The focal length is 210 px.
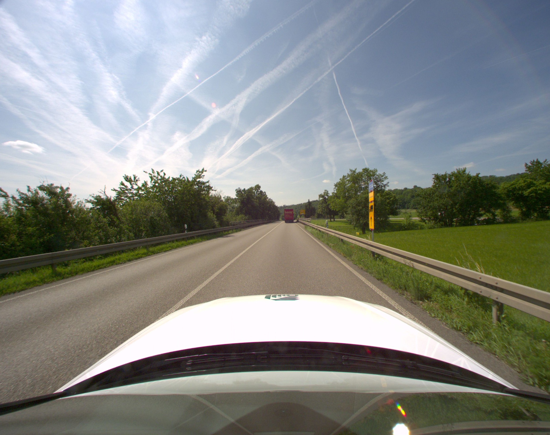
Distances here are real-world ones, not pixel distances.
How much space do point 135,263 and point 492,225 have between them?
137 feet

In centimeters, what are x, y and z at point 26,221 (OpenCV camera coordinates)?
(-973, 18, 794)

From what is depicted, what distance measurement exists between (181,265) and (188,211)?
13.7 metres

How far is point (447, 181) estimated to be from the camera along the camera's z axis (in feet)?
114

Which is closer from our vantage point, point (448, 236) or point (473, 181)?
point (448, 236)

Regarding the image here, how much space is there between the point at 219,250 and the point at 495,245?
19610mm

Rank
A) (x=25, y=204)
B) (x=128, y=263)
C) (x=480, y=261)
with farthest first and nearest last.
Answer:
(x=480, y=261) → (x=25, y=204) → (x=128, y=263)

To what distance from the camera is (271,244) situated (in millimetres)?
11847

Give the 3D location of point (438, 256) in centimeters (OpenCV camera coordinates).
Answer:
(994, 248, 1279)

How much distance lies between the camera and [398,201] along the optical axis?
248 feet

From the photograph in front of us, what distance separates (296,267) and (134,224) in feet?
41.2

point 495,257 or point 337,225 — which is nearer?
point 495,257

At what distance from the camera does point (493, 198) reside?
32286 mm

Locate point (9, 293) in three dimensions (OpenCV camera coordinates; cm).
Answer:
(-599, 170, 457)

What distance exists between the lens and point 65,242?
866 cm

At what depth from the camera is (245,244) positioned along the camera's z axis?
12388 mm

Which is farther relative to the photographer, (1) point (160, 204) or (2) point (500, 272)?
(1) point (160, 204)

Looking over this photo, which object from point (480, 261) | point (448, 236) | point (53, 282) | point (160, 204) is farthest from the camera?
point (448, 236)

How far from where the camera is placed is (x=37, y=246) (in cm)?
789

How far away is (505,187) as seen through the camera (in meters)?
35.2

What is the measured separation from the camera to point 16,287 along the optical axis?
15.6 feet

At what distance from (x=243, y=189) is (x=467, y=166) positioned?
49.1 meters

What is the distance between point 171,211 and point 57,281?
40.1 ft
